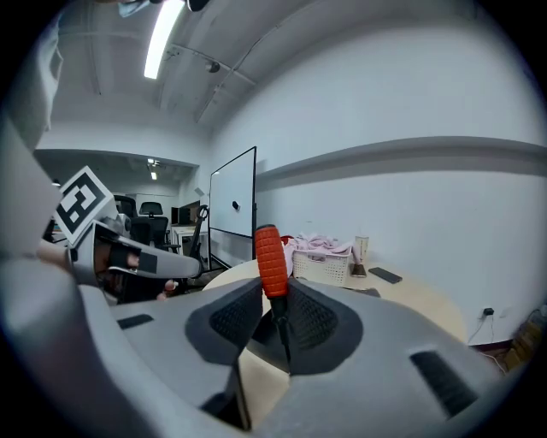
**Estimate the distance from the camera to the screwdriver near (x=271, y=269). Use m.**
It's about 0.11 metres away.

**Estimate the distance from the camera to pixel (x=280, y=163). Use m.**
It's about 1.13 metres away.

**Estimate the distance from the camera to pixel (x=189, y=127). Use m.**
It's about 2.25 metres away.

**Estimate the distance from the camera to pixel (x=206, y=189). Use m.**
It's about 2.60 metres away.

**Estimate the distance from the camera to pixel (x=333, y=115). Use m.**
It's about 0.77 metres away.

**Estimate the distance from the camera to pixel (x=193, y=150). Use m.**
It's about 2.36 metres away.

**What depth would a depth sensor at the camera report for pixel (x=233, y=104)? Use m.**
It's roughly 1.95 metres from the lens.

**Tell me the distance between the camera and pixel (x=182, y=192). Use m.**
Its depth is about 4.11 metres.

